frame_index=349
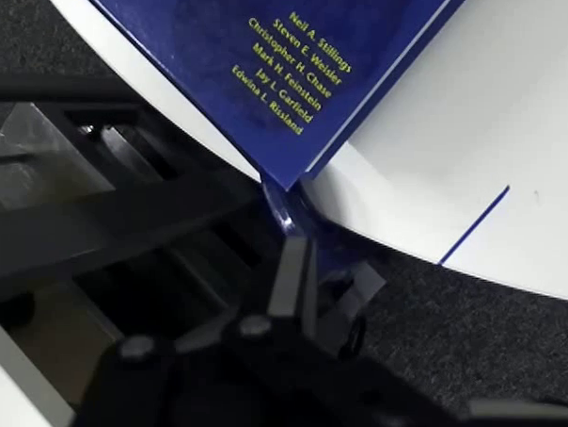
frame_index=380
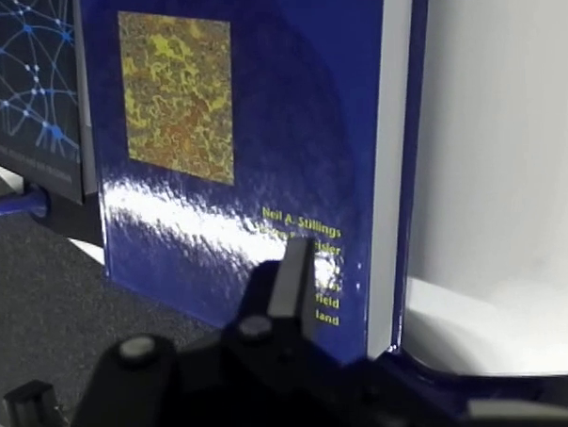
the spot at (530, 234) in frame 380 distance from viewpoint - 0.290 m
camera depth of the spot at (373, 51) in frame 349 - 0.313 m
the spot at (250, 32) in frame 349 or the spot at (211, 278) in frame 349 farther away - the spot at (211, 278) in frame 349
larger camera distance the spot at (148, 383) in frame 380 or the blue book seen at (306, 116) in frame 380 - the blue book seen at (306, 116) in frame 380
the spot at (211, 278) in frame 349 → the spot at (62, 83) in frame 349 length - 0.357 m
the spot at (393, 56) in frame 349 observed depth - 0.309 m
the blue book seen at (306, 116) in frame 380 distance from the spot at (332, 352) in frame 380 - 0.107 m
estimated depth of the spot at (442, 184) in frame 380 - 0.313 m
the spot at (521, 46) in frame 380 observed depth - 0.269 m
